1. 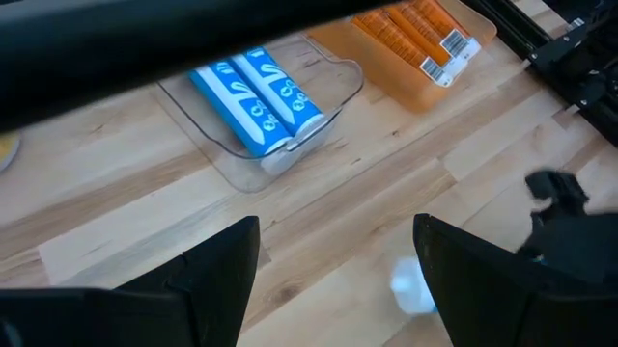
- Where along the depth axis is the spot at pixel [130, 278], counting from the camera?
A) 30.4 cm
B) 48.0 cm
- A
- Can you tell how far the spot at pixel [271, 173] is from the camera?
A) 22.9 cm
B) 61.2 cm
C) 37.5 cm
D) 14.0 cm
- C
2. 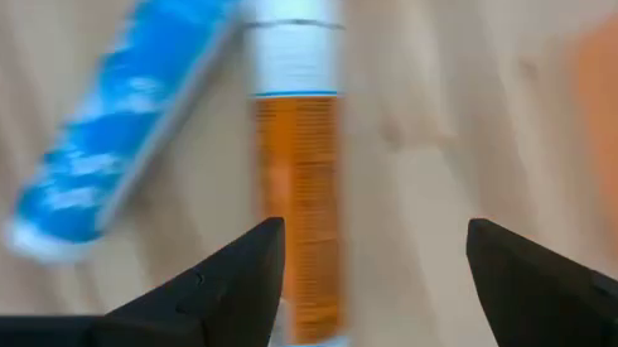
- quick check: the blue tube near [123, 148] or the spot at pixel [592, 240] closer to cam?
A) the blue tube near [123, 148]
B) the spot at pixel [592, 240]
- A
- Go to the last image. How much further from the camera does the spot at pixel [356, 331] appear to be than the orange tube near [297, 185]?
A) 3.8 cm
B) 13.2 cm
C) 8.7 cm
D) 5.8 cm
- D
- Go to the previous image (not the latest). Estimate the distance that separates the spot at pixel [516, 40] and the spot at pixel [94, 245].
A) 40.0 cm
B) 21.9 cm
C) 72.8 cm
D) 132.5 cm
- C
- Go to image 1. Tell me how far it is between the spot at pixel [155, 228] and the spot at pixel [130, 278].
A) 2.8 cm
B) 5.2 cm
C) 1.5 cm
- B
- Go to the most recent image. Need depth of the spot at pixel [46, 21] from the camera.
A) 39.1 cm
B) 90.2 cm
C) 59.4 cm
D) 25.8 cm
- D
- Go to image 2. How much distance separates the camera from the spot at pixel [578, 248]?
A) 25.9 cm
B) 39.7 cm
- A
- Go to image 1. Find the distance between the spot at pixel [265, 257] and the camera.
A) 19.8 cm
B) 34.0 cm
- B
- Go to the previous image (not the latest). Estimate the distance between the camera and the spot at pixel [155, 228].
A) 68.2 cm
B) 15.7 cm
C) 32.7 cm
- C
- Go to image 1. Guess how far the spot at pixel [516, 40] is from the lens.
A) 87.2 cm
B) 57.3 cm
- B
